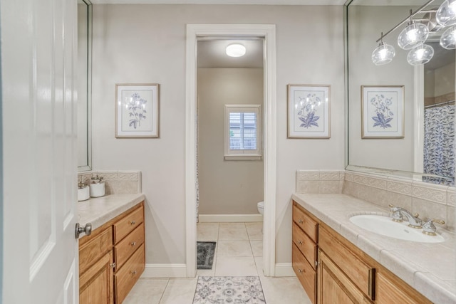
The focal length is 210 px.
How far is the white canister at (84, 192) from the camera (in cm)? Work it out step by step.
Edge pixels: (83, 181), (83, 201)
Physical size: about 16.0 cm
Apparent size = 201 - 181 = 20 px
Depth = focal length * physical size / apparent size = 210 * 16.0 / 20 = 168.0 cm
